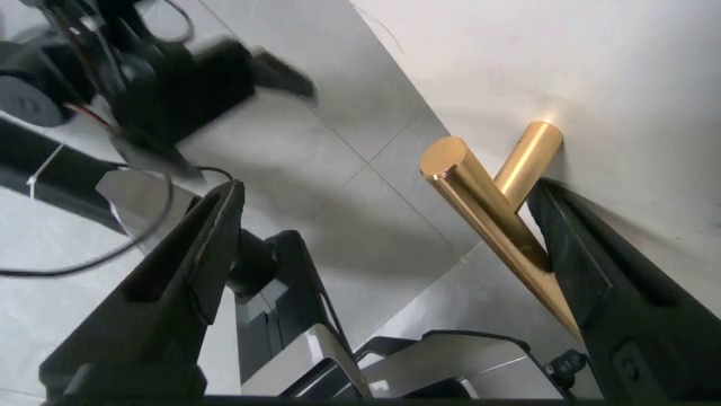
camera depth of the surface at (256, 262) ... 0.711 m
